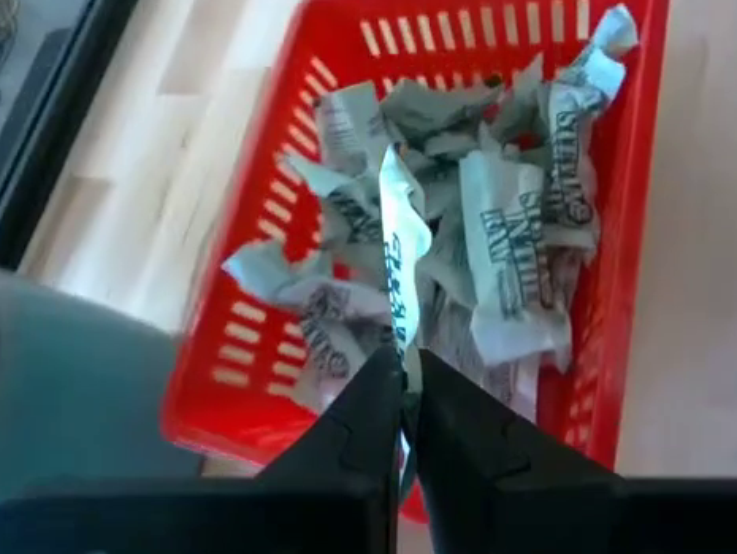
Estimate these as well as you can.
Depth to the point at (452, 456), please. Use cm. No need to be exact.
7 cm

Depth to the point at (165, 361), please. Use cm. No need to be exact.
19 cm

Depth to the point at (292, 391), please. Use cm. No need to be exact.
18 cm

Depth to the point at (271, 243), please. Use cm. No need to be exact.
15 cm

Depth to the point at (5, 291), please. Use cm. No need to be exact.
14 cm

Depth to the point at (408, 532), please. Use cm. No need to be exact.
16 cm

